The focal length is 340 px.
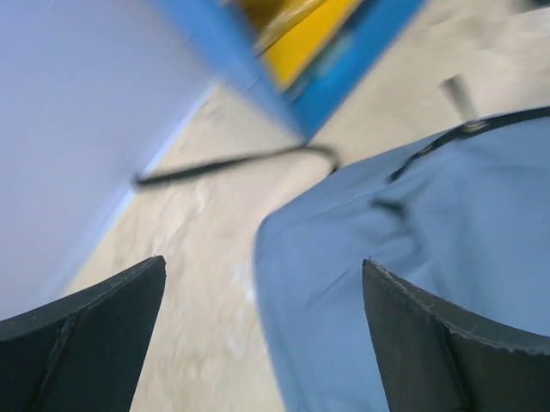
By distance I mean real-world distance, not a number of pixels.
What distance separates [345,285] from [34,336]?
0.947ft

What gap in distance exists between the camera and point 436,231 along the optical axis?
1.045 ft

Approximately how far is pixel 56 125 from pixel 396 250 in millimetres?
467

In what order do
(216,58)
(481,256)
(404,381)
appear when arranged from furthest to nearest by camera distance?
(216,58) > (481,256) > (404,381)

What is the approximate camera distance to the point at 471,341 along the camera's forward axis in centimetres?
6.5

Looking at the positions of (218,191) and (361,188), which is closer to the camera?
(361,188)

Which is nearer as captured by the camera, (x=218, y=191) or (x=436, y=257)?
(x=436, y=257)

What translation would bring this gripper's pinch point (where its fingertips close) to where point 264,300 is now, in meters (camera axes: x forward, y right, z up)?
(0.216, -0.010, -0.076)

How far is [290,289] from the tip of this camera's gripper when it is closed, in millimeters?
206

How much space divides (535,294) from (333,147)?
11.47 inches

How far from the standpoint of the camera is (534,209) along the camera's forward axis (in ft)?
0.998

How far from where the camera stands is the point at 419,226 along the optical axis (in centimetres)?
32.5

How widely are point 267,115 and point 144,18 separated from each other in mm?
213

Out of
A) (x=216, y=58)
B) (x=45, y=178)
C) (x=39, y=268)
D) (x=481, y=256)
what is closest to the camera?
(x=481, y=256)

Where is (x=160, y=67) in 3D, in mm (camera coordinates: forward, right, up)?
(515, -187, 219)

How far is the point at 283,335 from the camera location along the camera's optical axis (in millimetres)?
345

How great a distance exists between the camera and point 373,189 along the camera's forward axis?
350mm

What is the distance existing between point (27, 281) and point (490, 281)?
678 mm

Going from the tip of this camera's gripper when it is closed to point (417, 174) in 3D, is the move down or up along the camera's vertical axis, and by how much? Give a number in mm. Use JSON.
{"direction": "up", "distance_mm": 59}

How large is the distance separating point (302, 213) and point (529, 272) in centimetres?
21.9

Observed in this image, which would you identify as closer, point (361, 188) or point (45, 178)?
point (361, 188)

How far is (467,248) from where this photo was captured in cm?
31.0

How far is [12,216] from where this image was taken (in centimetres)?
48.4

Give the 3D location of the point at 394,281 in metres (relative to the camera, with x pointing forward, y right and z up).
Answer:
(0.114, 0.039, -0.025)

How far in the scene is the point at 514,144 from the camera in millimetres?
311

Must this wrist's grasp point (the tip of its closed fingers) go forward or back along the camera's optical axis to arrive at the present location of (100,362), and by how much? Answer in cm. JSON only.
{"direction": "back", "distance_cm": 5.4}

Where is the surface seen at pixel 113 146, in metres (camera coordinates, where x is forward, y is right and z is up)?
(0.534, -0.269, 0.100)
